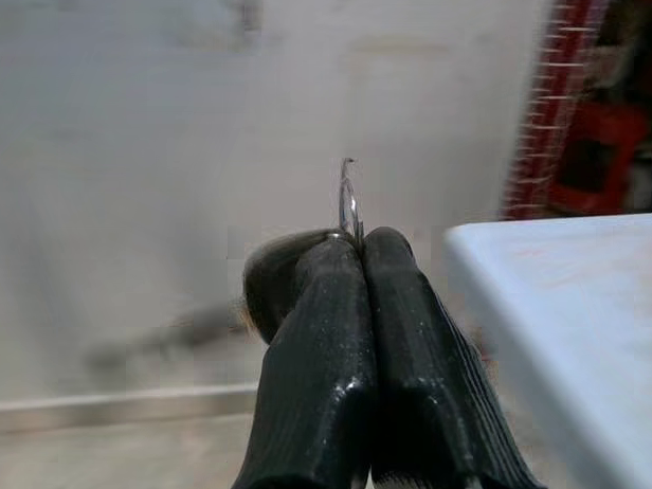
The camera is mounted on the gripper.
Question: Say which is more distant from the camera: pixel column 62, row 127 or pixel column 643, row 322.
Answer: pixel column 62, row 127

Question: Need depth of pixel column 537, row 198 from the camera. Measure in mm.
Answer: 792 mm

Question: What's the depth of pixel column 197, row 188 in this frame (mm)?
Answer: 769 mm

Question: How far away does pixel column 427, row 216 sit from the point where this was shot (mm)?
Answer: 813 mm

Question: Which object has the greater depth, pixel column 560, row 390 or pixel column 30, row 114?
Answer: pixel column 30, row 114

